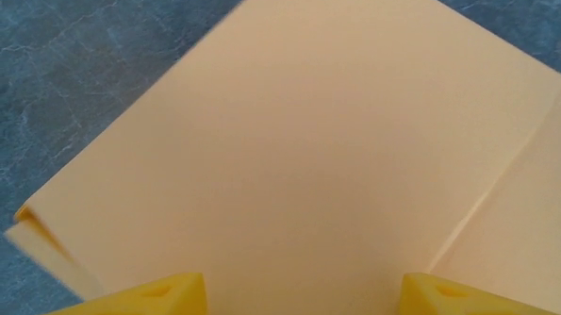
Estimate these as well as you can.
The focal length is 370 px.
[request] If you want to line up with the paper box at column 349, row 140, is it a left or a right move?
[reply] right
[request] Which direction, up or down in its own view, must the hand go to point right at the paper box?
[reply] up
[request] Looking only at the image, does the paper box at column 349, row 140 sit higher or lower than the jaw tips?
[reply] higher
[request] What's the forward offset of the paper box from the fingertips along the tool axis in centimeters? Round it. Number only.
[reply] 4
